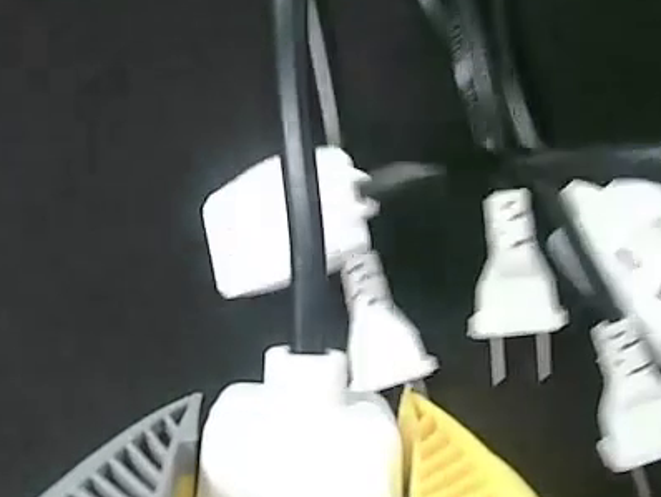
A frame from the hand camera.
- Is the point at column 328, row 404 further away from the camera than the point at column 625, row 401?
- no
- What is the distance between the point at column 123, row 24 and the point at column 178, row 358, measured point to point?
- approx. 10.6 centimeters
- What is the depth value of the point at column 178, row 358?
- approx. 22.4 centimeters
- Tell me how far into the scene the point at column 520, row 122 sits, measured from the camera.
- approx. 22.1 centimeters
- If I drew a straight line from the point at column 328, row 404 to the point at column 625, row 401, how long would it be?
- approx. 12.4 centimeters
- depth from camera for the point at column 123, row 24
- approx. 23.9 centimeters
- How far is the point at column 475, row 258 away from the point at column 520, row 122?
- approx. 4.0 centimeters
